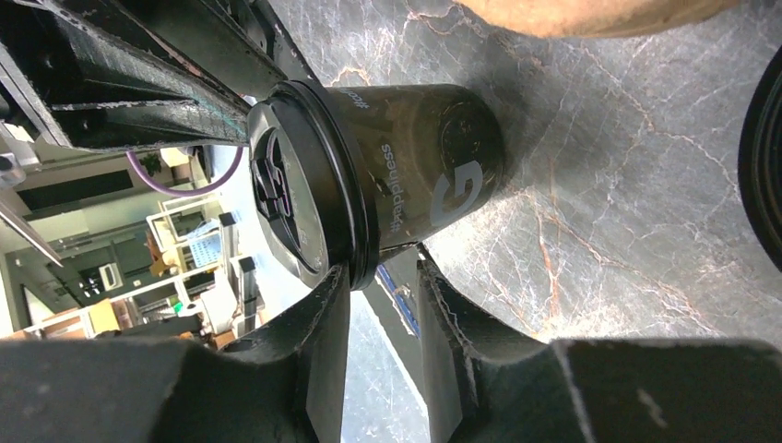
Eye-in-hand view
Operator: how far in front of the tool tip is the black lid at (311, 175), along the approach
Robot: 1.4 centimeters
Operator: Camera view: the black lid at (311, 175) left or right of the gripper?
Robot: left
